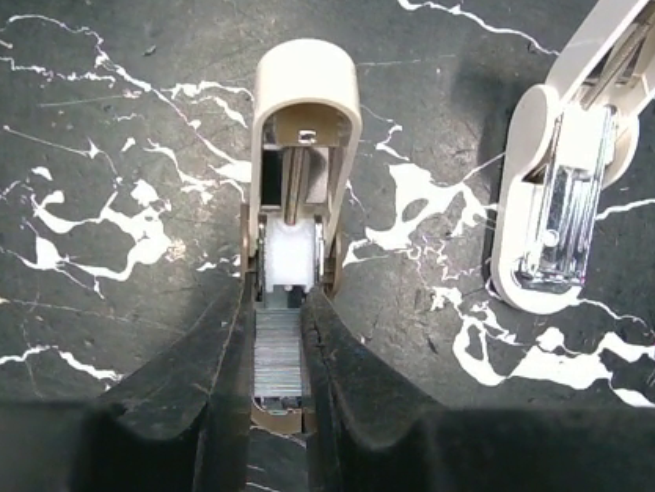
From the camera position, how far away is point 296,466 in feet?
0.611

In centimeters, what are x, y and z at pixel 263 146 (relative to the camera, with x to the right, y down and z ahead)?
(-1.4, -2.1, 13.0)

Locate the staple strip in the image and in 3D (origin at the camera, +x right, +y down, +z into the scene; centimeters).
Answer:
(280, 370), at (-1.2, 3.1, 15.7)

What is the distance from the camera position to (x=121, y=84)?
0.180m

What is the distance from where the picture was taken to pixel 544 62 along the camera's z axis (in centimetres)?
19.9

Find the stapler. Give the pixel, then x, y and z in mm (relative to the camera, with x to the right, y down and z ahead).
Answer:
[305,142], at (-5, -21, 124)

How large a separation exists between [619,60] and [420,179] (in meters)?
0.062

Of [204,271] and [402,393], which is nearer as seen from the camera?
[402,393]

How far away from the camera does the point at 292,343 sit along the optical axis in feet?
0.508

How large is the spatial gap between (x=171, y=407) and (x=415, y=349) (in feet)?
0.410

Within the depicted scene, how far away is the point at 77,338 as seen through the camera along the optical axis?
0.582 ft

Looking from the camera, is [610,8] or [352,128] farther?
[610,8]

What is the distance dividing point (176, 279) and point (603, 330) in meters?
0.134

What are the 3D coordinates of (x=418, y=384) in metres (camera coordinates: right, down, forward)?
(0.027, 0.042, 0.192)

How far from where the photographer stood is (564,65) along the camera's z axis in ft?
0.565

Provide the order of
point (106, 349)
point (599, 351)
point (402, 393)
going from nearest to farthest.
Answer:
point (402, 393), point (106, 349), point (599, 351)

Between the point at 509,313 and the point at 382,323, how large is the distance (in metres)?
0.040

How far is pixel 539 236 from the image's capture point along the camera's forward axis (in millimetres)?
186

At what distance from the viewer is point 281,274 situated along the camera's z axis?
0.148 meters
